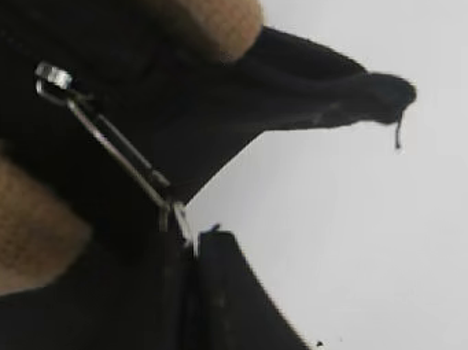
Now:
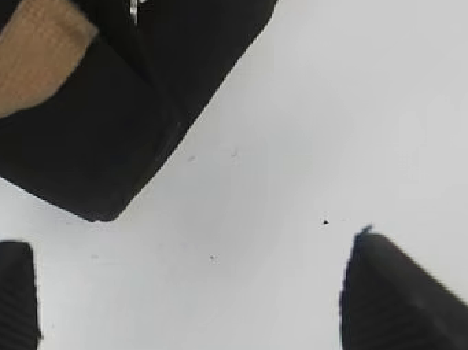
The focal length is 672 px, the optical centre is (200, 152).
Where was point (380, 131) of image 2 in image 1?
[387, 220]
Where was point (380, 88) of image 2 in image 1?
[390, 167]
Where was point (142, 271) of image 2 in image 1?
out of view
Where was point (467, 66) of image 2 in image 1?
out of view
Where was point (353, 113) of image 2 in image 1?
[355, 198]
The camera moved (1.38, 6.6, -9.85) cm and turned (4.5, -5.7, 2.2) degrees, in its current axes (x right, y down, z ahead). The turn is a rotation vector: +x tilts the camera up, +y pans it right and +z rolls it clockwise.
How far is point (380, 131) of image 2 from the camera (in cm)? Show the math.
In image 1: (387, 220)
Lens distortion: small
With the camera's turn undone = (387, 220) rotated by (-4.5, 5.7, -2.2) degrees = (468, 268)
Shift in y = 268 − 131 = 137 px
Pixels from centre = 268 − 152 = 116 px
Depth = (focal length × move down − pixels from centre × move ahead) / shift = (672 × 6.6 − 116 × (-9.85)) / 137 = (4435.2 − (-1142.6)) / 137 = 5577.8 / 137 = 40.7 cm
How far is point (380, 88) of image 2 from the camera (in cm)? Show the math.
In image 1: (390, 167)
Lens distortion: small
With the camera's turn undone = (390, 167) rotated by (-4.5, 5.7, -2.2) degrees = (467, 213)
Shift in y = 213 − 88 = 125 px
Pixels from centre = 213 − 152 = 61 px
Depth = (focal length × move down − pixels from centre × move ahead) / shift = (672 × 6.6 − 61 × (-9.85)) / 125 = (4435.2 − (-600.85)) / 125 = 5036.05 / 125 = 40.3 cm
